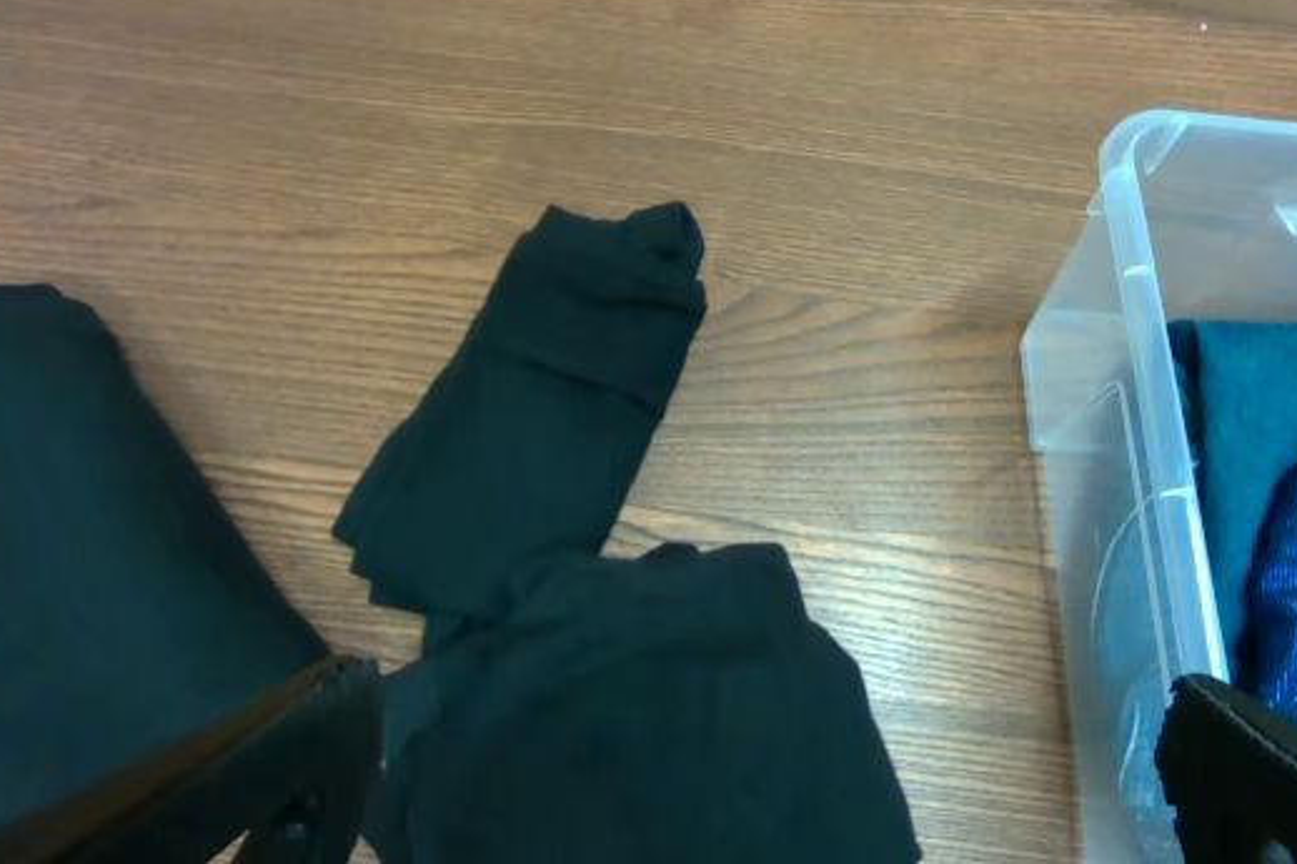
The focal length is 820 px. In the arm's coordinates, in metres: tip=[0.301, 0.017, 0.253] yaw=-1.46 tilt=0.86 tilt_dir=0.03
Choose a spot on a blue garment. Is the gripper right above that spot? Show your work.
Blue garment: at (1293, 386)
Where the gripper would land: (703, 740)
Error right in the picture ≈ 0.246 m
Error up in the picture ≈ 0.144 m
Picture right, in the arm's axes = (cos(yaw), sin(yaw)) = (cos(-1.46), sin(-1.46)) = (0.111, -0.994)
Picture up, in the arm's axes = (-sin(yaw), cos(yaw)) = (0.994, 0.111)
Move = error right × picture right + error up × picture up = 0.246 × (0.111, -0.994) + 0.144 × (0.994, 0.111) = (0.170, -0.229) m
Goal = tip + move = (0.301, 0.017) + (0.170, -0.229) = (0.471, -0.212) m
Length of the move = √(0.170² + (-0.229)²) = 0.285 m
Lined up (within 0.02 m)? 0.285 ≥ 0.02, so no
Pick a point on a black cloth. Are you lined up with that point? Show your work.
Black cloth: at (133, 629)
Where the gripper would land: (703, 740)
Error right in the picture ≈ -0.204 m
Error up in the picture ≈ 0.033 m
Picture right, in the arm's axes = (cos(yaw), sin(yaw)) = (cos(-1.46), sin(-1.46)) = (0.111, -0.994)
Picture up, in the arm's axes = (-sin(yaw), cos(yaw)) = (0.994, 0.111)
Move = error right × picture right + error up × picture up = -0.204 × (0.111, -0.994) + 0.033 × (0.994, 0.111) = (0.010, 0.206) m
Goal = tip + move = (0.301, 0.017) + (0.010, 0.206) = (0.311, 0.223) m
Length of the move = √(0.010² + 0.206²) = 0.206 m
Lined up (within 0.02 m)? 0.206 ≥ 0.02, so no
